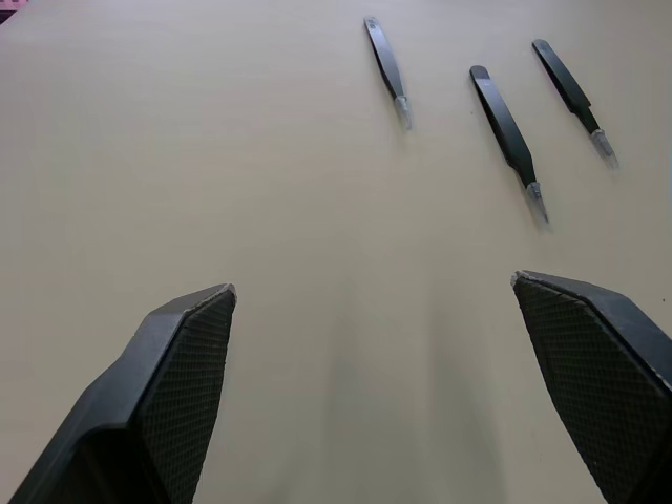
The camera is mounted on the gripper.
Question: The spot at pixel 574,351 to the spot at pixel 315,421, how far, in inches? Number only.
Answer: 2.9

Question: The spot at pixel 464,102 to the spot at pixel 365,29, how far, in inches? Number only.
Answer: 3.4

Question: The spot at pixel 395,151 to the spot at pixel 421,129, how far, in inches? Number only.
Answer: 0.9

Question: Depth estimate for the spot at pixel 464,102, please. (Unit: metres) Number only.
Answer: 0.219

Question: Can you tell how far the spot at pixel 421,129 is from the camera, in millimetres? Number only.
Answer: 206

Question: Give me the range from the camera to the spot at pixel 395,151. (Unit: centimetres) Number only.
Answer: 19.6

